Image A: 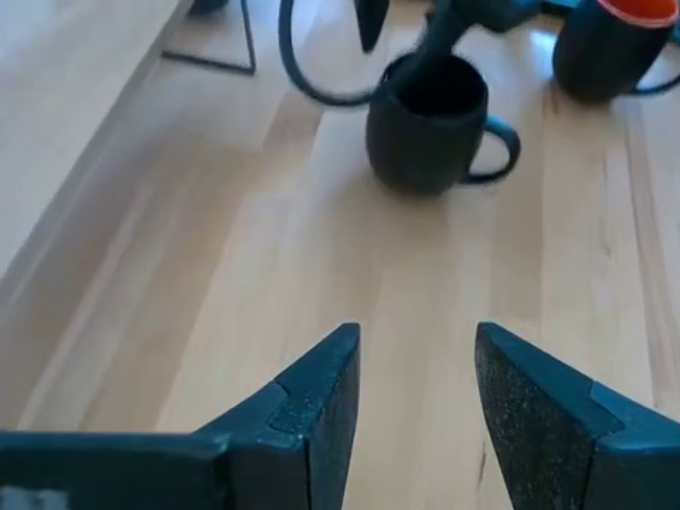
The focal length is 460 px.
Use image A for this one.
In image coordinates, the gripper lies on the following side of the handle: left.
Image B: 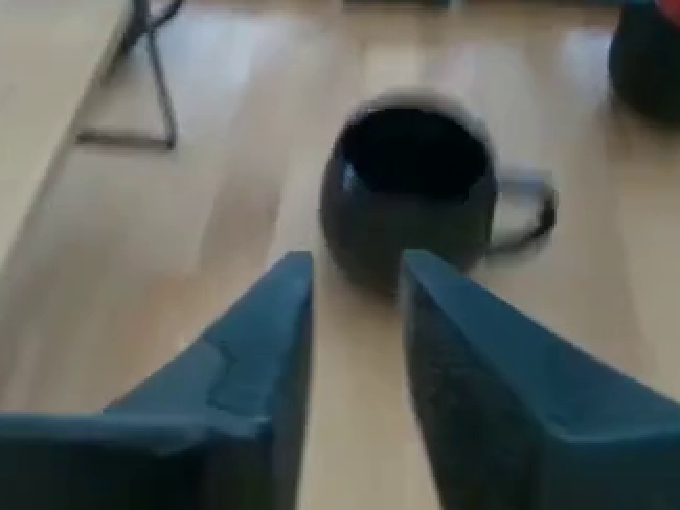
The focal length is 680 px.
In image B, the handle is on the right.
